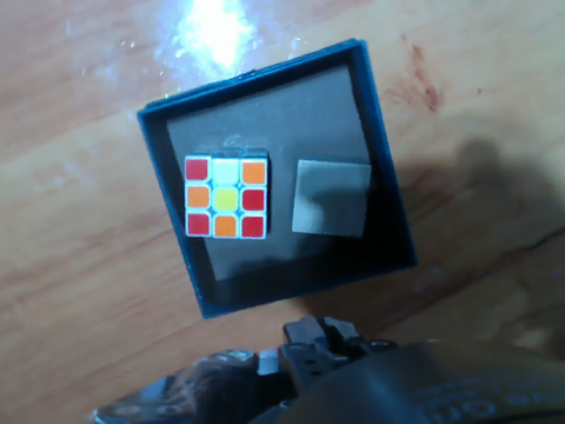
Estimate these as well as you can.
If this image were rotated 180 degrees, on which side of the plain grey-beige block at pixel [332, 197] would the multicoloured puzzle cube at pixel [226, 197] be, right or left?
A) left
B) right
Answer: B
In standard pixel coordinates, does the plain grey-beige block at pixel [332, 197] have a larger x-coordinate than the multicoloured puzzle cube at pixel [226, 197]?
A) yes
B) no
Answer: A
